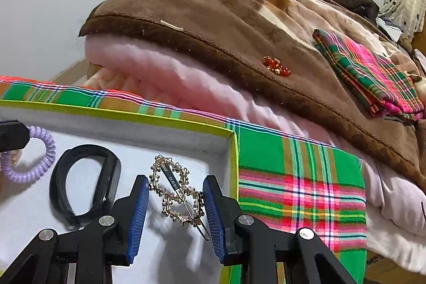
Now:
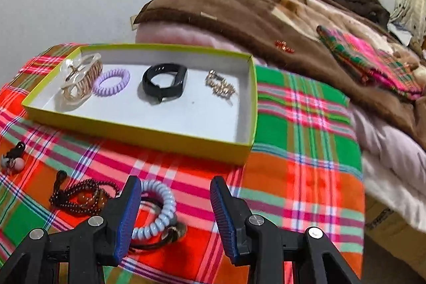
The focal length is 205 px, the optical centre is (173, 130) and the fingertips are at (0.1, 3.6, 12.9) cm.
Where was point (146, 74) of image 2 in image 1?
[60, 168]
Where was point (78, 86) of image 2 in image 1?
out of view
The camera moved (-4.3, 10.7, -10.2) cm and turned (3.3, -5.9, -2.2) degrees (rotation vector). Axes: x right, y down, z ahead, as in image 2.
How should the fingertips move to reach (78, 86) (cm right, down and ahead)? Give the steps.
In image 1: out of view, so can't triangulate
Estimated depth ≈ 23.1 cm
Right of the camera ≈ -11.9 cm
Down from the camera ≈ -5.5 cm
From the fingertips = (right, down, depth) - fingertips = (-11.9, -5.5, 23.1) - (0.1, 3.6, 12.9) = (-12.0, -9.1, 10.2) cm
Between the fingers? no
